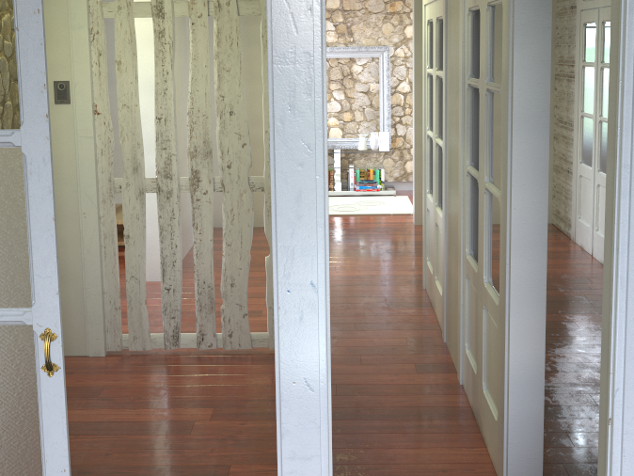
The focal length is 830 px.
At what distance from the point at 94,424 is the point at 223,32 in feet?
7.19

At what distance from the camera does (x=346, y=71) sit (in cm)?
1012

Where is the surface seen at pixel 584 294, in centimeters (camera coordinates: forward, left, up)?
(607, -193, -40)

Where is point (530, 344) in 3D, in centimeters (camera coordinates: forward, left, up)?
(326, -82, -41)

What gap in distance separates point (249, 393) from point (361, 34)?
6.51m

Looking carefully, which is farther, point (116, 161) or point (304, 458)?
point (116, 161)

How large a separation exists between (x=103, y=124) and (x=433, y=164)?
2189 millimetres

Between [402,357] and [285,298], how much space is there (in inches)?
121

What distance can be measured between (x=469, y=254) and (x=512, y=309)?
105 cm

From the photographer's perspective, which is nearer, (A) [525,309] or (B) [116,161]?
(A) [525,309]

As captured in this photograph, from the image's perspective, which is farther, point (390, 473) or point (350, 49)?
point (350, 49)

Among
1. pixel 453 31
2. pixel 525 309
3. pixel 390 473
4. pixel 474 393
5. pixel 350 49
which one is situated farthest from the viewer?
pixel 350 49

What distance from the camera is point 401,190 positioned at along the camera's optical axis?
10.5 meters

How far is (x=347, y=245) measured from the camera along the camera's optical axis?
7671 millimetres

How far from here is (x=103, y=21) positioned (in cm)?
464

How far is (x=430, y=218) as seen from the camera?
595cm

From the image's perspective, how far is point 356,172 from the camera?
401 inches

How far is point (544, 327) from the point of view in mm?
3241

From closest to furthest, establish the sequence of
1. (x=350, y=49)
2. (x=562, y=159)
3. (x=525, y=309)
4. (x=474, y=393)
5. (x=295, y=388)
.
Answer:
(x=295, y=388) → (x=525, y=309) → (x=474, y=393) → (x=562, y=159) → (x=350, y=49)

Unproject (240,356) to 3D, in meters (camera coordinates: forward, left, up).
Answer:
(5.00, 0.45, -0.69)

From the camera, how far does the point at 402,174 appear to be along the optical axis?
34.1 feet

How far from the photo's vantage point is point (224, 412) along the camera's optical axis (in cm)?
426

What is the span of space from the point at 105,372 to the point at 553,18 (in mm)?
5549
